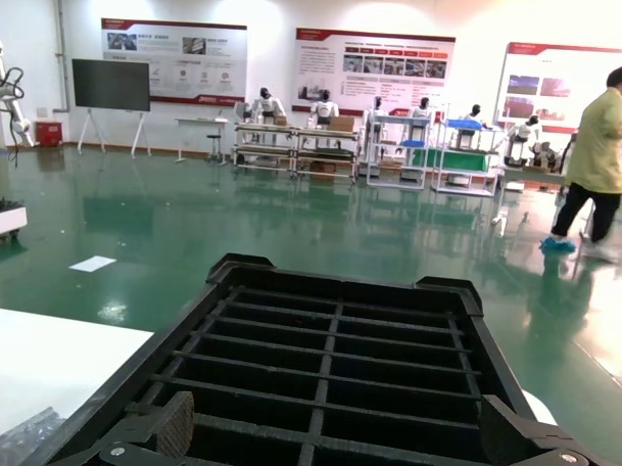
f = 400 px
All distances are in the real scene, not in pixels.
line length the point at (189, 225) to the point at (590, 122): 340 cm
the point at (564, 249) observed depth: 357 cm
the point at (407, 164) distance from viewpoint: 563 cm
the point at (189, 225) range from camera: 361 cm
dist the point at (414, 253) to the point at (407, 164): 266 cm
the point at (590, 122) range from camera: 306 cm
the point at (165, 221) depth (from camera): 367 cm
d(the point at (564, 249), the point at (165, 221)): 362 cm
